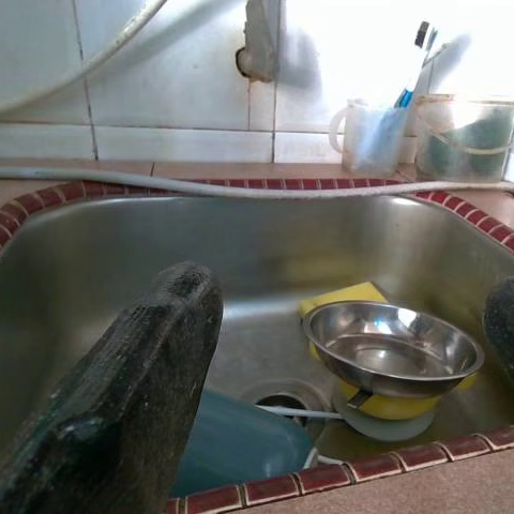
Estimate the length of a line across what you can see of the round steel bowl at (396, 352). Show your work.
True size ~ 13.3 cm
Edge pixels: (305, 332), (477, 370)
Size in pixels = sqrt((477 - 305)**2 + (370 - 332)**2) = 176 px
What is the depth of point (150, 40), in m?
0.421
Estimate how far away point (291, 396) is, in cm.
40.5
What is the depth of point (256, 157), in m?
0.506
